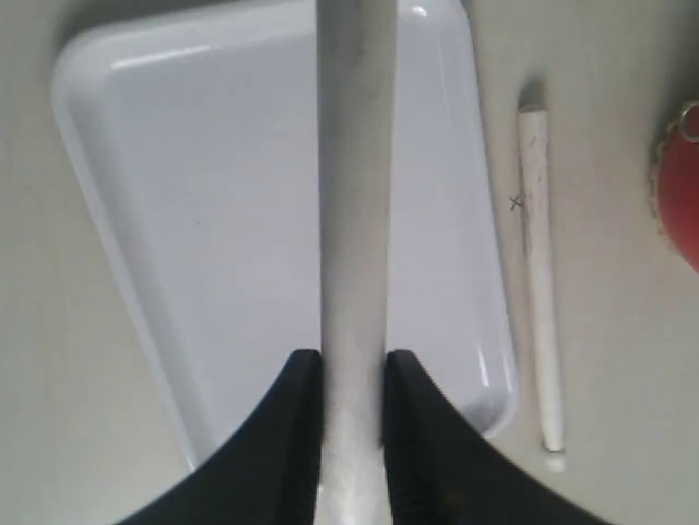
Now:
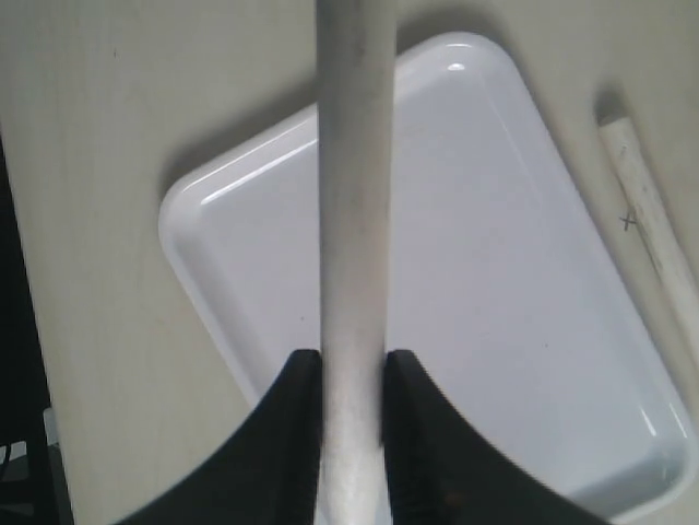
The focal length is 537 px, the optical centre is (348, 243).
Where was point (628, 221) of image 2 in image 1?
[516, 202]
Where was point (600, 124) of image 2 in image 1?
[521, 109]
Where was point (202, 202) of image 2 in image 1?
[110, 67]
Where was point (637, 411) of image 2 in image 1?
[476, 366]
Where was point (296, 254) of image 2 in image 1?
[207, 154]
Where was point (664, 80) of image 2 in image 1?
[582, 86]
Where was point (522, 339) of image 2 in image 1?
[402, 287]
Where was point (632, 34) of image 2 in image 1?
[571, 35]
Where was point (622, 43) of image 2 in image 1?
[560, 40]
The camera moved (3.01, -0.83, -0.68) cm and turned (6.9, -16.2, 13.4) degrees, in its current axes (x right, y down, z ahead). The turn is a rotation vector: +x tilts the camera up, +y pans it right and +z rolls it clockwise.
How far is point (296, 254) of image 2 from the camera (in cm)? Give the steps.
Match in image 1: (207, 154)
Lens distortion: small
Corrected for the turn = (207, 154) rotated by (-6.9, 16.2, -13.4) degrees = (353, 237)
Disparity in x = 353 − 296 = 57 px
Pixels from centre = 353 − 348 = 5 px
Depth = (focal length × move right − pixels from centre × move ahead) ÷ disparity = (537 × 3.01 − 5 × (-0.68)) ÷ 57 = (1616.37 − (-3.4)) ÷ 57 = 1619.77 ÷ 57 = 28.4 cm
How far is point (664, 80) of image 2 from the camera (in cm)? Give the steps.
Match in image 1: (582, 86)
Lens distortion: small
Corrected for the turn = (582, 86) rotated by (-6.9, 16.2, -13.4) degrees = (734, 58)
Disparity in x = 734 − 664 = 70 px
Pixels from centre = 734 − 348 = 386 px
Depth = (focal length × move right − pixels from centre × move ahead) ÷ disparity = (537 × 3.01 − 386 × (-0.68)) ÷ 70 = (1616.37 − (-262.48)) ÷ 70 = 1878.85 ÷ 70 = 26.8 cm
